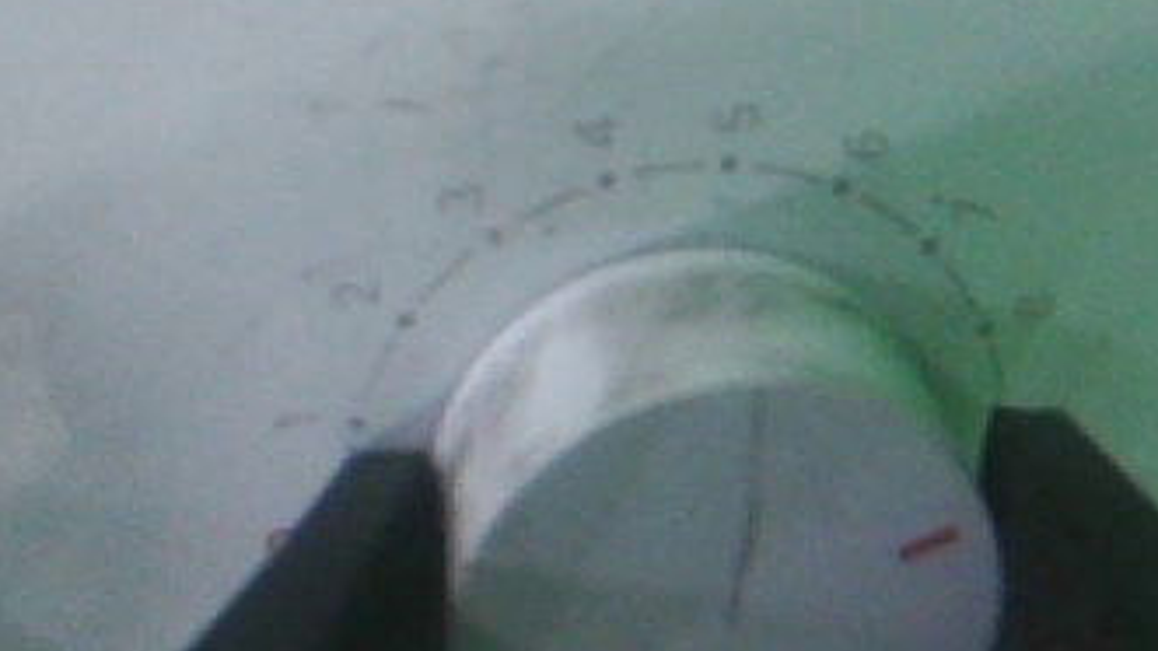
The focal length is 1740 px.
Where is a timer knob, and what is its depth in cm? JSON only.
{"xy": [722, 526], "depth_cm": 10.8}
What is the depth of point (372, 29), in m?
0.112
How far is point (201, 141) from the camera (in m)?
0.112
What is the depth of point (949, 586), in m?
0.111
